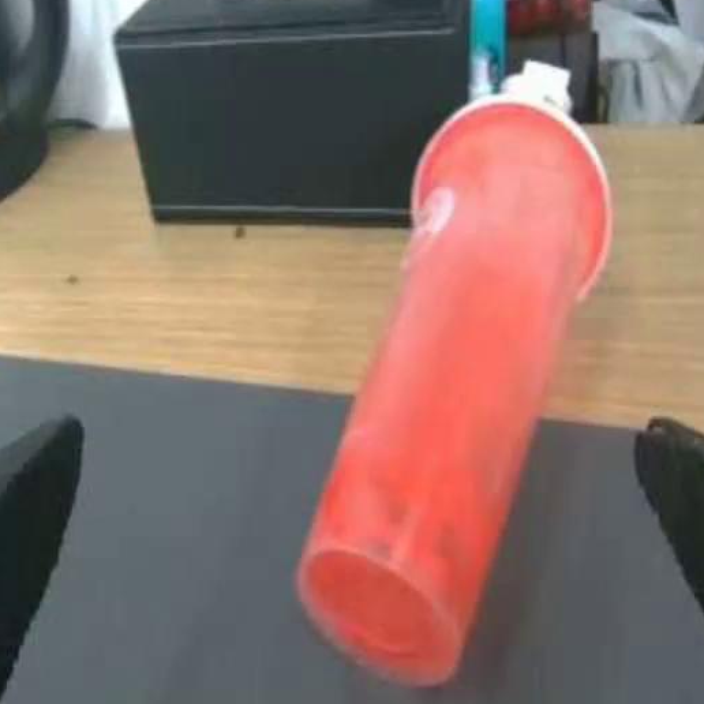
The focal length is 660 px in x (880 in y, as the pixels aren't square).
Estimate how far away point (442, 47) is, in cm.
34.7
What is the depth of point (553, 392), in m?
0.306
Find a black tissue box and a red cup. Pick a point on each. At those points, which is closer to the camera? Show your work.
Black tissue box: at (281, 108), depth ≈ 38.4 cm
Red cup: at (508, 248), depth ≈ 25.0 cm
Compare the depths: 25.0 < 38.4
Closer to the camera: red cup
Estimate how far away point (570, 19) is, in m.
0.879
